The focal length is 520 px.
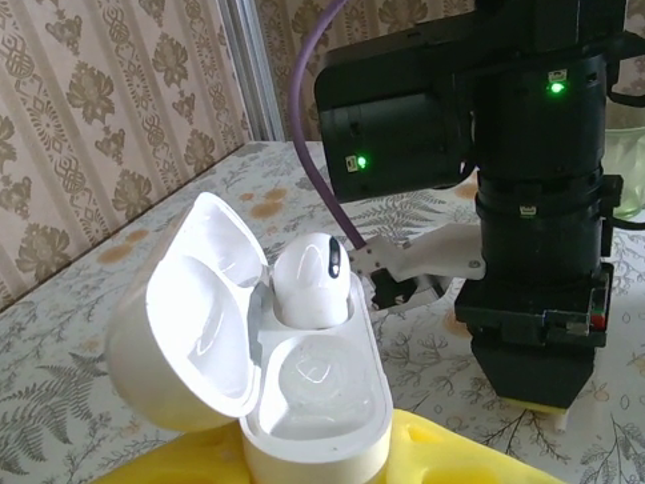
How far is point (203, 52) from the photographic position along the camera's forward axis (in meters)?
0.767

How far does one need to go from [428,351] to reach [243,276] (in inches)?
11.93

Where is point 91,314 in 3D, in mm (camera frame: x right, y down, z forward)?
(-222, 69, 491)

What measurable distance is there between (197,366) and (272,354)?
0.54 inches

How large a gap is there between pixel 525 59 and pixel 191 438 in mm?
198

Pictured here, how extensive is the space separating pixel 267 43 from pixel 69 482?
0.684 m

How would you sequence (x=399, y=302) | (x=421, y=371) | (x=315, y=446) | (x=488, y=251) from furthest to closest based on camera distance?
(x=421, y=371), (x=399, y=302), (x=488, y=251), (x=315, y=446)

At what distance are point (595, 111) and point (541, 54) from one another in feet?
0.118

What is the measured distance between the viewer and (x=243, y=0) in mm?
779

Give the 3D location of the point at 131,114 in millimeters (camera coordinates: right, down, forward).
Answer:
(-247, -165, 666)

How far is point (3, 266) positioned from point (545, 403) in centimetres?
53.1

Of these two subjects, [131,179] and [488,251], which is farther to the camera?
[131,179]

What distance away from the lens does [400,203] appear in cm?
57.3

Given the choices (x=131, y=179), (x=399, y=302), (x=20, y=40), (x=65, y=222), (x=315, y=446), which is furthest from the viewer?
(x=131, y=179)

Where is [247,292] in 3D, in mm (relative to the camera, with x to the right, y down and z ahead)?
(-13, 8, 86)

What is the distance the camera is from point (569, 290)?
24.6 cm

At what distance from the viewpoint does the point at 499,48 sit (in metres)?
0.211

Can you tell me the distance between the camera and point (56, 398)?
396 millimetres

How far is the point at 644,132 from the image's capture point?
1.373 ft

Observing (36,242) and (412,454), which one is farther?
(36,242)

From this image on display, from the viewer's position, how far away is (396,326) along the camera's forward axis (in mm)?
401

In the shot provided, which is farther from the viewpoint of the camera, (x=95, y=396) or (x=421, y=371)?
(x=95, y=396)

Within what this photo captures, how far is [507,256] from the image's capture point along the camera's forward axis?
0.842 ft
